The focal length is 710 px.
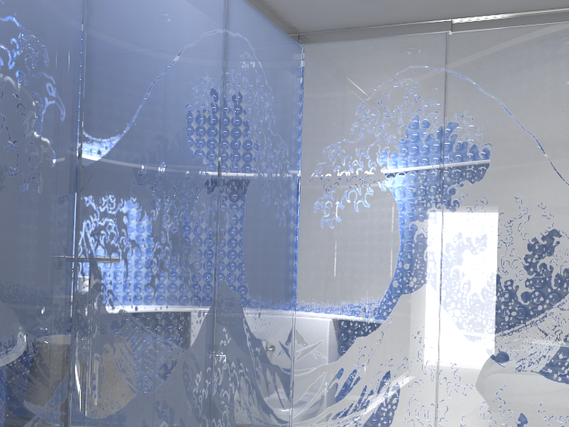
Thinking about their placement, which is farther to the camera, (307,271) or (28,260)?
(307,271)

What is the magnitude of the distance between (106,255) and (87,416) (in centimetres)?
59

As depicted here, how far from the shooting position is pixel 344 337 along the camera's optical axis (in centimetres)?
426

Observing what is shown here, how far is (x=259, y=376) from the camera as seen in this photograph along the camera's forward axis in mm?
3955

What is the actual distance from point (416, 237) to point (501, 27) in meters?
1.27

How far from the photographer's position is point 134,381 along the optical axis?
2.83 m

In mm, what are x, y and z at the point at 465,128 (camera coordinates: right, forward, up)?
(1034, 4110, 485)

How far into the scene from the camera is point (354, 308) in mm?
4247

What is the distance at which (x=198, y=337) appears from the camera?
10.9 feet

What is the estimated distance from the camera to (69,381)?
2.46 meters

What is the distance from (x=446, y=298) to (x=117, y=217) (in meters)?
2.14

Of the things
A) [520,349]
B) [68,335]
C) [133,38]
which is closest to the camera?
[68,335]

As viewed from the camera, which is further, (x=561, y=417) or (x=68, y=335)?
(x=561, y=417)

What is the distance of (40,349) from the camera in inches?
92.3

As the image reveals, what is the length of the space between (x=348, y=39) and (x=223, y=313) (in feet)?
6.26

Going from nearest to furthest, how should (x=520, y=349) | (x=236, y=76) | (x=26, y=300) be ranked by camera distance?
(x=26, y=300), (x=236, y=76), (x=520, y=349)

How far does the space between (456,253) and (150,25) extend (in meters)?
2.16

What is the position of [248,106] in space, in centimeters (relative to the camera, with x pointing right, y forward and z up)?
(-19, 380, 57)

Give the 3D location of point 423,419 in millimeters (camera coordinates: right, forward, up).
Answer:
(801, 4052, -1183)

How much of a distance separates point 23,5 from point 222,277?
167 cm

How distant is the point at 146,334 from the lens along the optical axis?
291 centimetres

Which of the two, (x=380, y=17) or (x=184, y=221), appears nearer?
(x=184, y=221)

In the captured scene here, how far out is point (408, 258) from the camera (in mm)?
4152
